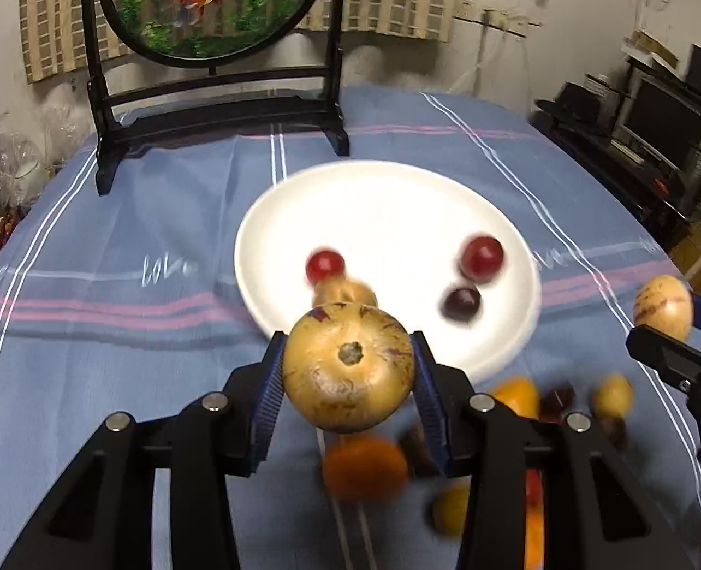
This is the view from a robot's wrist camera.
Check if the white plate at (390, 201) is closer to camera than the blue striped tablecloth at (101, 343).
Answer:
no
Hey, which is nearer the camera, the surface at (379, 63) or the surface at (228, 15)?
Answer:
surface at (228, 15)
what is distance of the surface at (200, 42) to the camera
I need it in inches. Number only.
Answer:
12.4
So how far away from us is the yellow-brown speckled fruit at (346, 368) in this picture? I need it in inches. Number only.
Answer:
3.8
